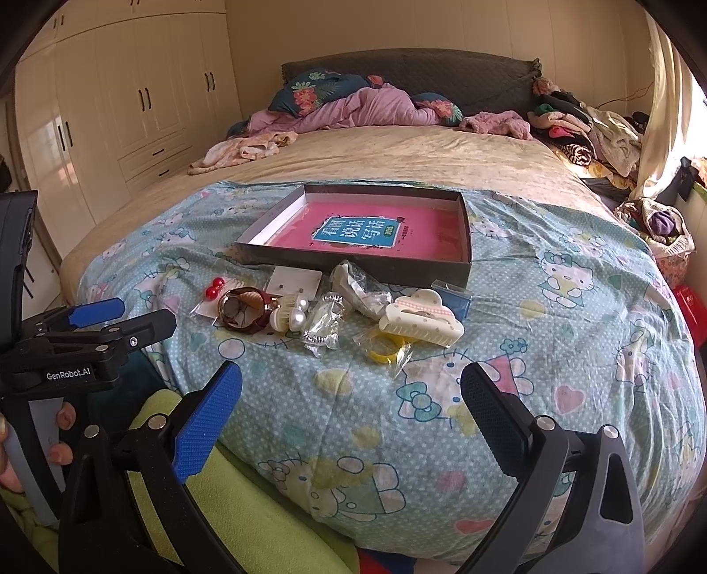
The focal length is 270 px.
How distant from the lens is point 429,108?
128.6cm

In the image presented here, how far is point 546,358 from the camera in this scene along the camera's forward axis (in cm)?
20.7

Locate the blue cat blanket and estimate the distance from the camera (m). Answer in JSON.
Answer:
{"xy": [575, 353], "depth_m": 0.197}

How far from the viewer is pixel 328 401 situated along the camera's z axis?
0.703 feet

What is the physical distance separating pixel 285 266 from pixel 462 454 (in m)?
0.28

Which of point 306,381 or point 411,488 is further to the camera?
point 306,381

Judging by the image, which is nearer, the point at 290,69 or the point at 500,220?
the point at 500,220

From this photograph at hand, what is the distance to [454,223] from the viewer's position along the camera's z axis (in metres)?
0.41

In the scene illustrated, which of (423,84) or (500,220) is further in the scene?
(423,84)

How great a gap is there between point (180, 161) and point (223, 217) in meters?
2.21

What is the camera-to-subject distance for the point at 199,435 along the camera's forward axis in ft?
0.23

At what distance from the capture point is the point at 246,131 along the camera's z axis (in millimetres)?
1283

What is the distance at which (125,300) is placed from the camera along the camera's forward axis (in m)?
0.35

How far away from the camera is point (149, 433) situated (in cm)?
5.7

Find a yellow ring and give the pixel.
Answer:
[385, 349]

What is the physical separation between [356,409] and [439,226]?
30.6 cm

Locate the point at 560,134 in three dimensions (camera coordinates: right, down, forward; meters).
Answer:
(1.217, -0.910, 1.024)

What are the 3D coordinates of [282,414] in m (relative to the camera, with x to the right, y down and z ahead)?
(-0.060, 0.108, 0.212)

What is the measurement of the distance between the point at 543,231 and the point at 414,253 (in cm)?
25.2
